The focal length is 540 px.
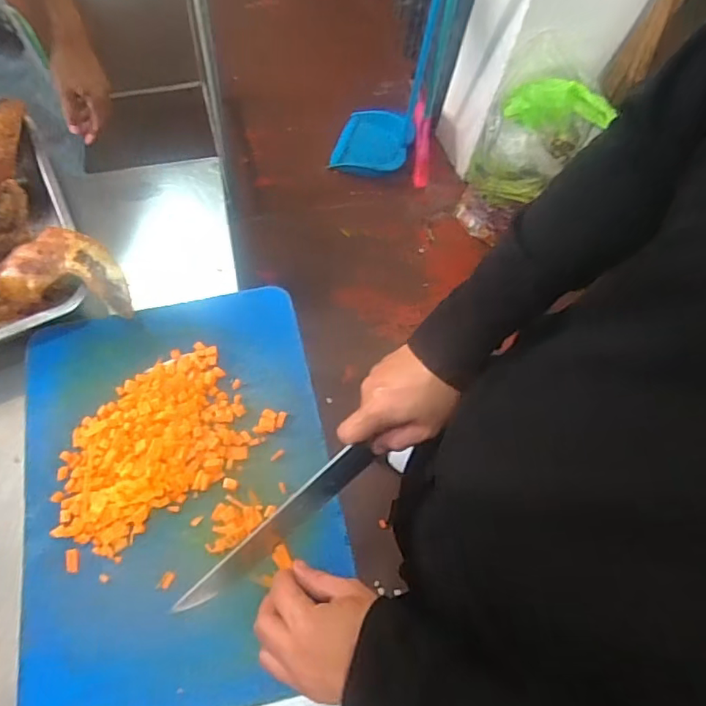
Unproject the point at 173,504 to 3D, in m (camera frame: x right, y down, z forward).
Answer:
(-0.176, 0.146, 0.511)

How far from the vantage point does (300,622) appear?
41.5cm

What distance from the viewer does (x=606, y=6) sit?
137.4cm

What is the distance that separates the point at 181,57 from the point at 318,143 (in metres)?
0.528

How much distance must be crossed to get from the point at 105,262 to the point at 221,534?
29.8cm

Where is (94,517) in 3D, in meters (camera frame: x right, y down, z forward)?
(-0.246, 0.154, 0.491)

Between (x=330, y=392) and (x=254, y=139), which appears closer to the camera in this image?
(x=330, y=392)

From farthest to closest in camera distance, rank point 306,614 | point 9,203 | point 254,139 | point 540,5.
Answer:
point 254,139, point 540,5, point 9,203, point 306,614

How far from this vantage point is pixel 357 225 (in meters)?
1.719

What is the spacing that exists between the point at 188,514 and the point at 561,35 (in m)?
1.503

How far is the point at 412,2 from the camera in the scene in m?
1.953

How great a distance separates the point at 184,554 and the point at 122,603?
0.065 m

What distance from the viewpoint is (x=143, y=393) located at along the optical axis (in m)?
0.542

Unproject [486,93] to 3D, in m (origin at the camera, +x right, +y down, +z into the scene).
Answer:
(0.407, -0.815, 1.679)

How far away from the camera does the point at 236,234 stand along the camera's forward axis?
1573 mm

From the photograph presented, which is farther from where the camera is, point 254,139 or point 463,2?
point 254,139

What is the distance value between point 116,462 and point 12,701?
210mm

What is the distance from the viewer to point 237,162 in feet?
5.463

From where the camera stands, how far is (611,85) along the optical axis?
1.462 m

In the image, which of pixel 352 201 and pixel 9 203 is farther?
pixel 352 201

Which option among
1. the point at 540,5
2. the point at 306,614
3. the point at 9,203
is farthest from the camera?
the point at 540,5

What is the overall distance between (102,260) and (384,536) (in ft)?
3.284

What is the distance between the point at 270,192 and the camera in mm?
1701
